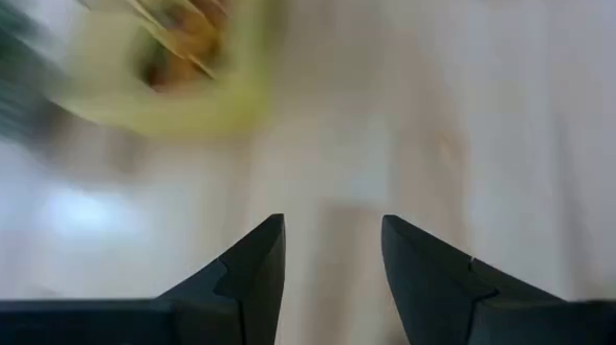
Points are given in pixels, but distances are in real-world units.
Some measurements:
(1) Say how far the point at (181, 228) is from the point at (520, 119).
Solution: approx. 22.6 centimetres
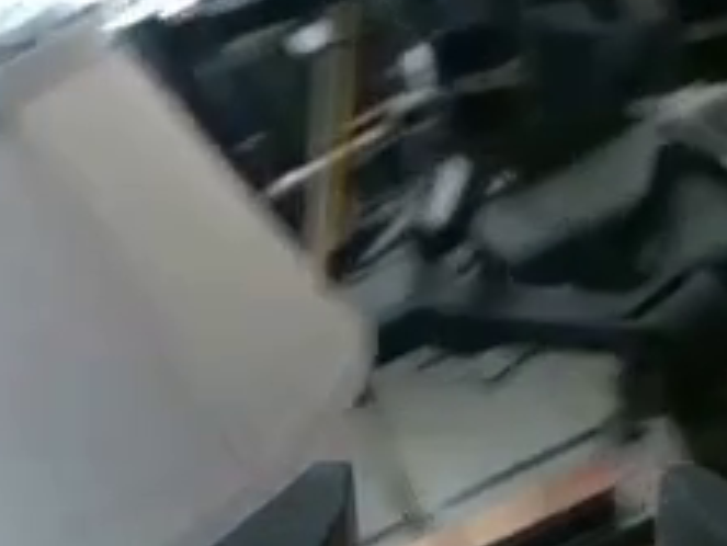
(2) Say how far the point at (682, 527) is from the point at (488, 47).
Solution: approx. 51.8 centimetres
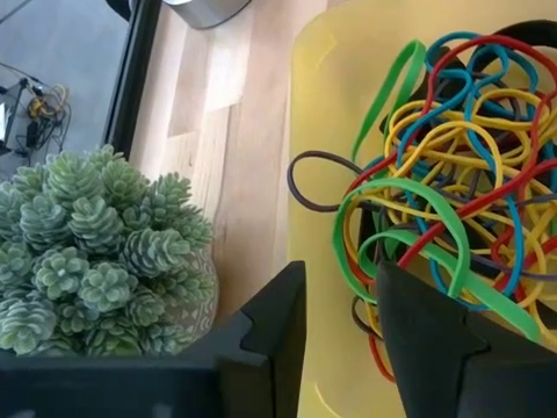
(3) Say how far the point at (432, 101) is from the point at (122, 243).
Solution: approx. 15.2 centimetres
